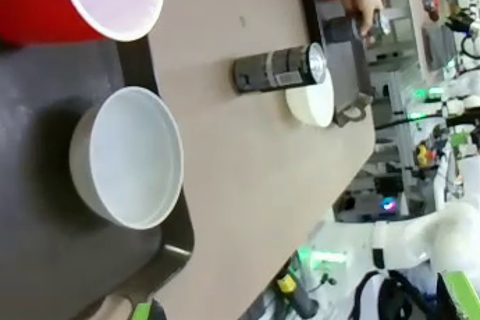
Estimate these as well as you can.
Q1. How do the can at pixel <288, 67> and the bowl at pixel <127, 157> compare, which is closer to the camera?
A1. Looks like the bowl.

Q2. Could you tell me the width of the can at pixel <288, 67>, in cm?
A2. Just about 4.8 centimetres.

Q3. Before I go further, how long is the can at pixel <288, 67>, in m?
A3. Roughly 0.118 metres at its longest.

